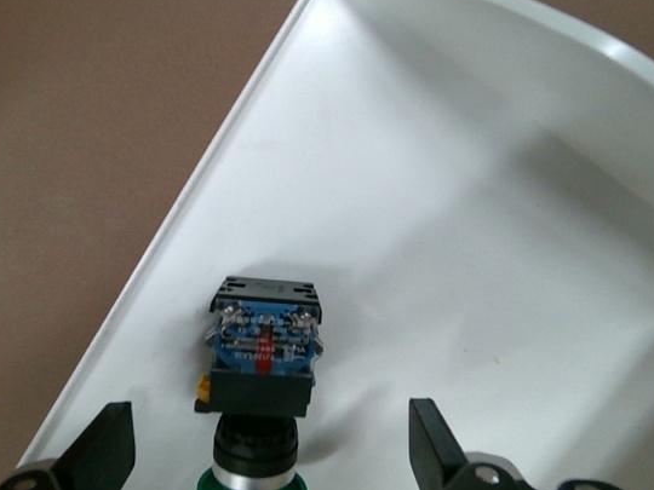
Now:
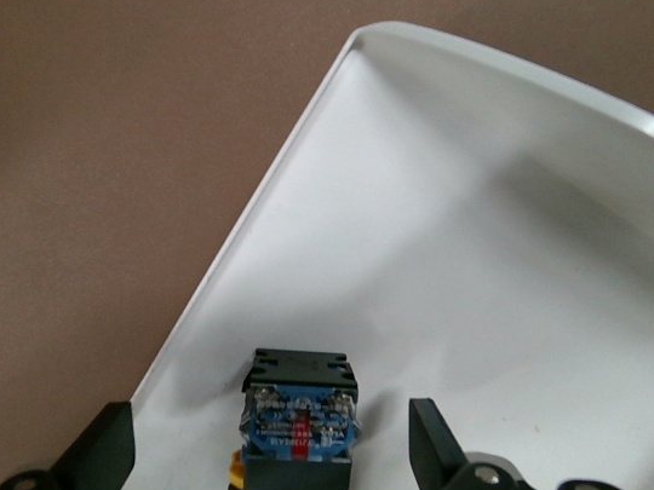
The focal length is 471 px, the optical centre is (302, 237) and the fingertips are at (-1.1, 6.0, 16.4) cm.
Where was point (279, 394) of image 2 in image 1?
[244, 309]
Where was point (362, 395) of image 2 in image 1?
[325, 318]
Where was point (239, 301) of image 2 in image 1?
[209, 231]
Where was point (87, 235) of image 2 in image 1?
[69, 179]
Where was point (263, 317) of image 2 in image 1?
[233, 246]
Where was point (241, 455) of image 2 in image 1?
[208, 371]
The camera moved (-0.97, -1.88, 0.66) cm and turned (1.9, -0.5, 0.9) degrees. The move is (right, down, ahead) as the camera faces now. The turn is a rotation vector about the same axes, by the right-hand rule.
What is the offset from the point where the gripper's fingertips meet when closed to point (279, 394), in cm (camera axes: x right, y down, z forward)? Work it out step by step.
Match in image 1: (244, 309)
Lens distortion: small
With the camera's turn undone = (244, 309) rotated by (-1.9, 0.5, -0.9) degrees = (249, 326)
Parallax in y = 326 - 394 = -68 px
Pixels from centre = 326 - 237 = 89 px
Depth = (focal length × move down - pixels from centre × move ahead) / parallax = (471 × (-1.88) - 89 × 0.66) / (-68) = (-885.48 - 58.74) / (-68) = -944.22 / (-68) = 13.9 cm
Right of the camera = (x - centre x) × depth / focal length = (279 - 302) × 13.9 / 471 = -0.7 cm
Down from the camera = (y - centre y) × depth / focal length = (394 - 237) × 13.9 / 471 = 4.6 cm
Offset = (right, down, depth) - fingertips = (-0.7, 4.6, 13.9) - (-1.1, 6.0, 16.4) = (0.4, -1.4, -2.5) cm
Would closing now pinch that exact spot? maybe
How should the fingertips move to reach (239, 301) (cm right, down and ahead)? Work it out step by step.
Match in image 1: (209, 231)
Lens distortion: small
With the camera's turn undone = (209, 231) rotated by (-1.9, 0.5, -0.9) degrees = (213, 248)
Parallax in y = 248 - 301 = -53 px
Pixels from centre = 248 - 237 = 11 px
Depth = (focal length × move down - pixels from centre × move ahead) / parallax = (471 × (-1.88) - 11 × 0.66) / (-53) = (-885.48 - 7.26) / (-53) = -892.74 / (-53) = 16.8 cm
Right of the camera = (x - centre x) × depth / focal length = (239 - 302) × 16.8 / 471 = -2.2 cm
Down from the camera = (y - centre y) × depth / focal length = (301 - 237) × 16.8 / 471 = 2.3 cm
Offset = (right, down, depth) - fingertips = (-2.2, 2.3, 16.8) - (-1.1, 6.0, 16.4) = (-1.1, -3.7, 0.4) cm
Would closing now pinch that exact spot? no
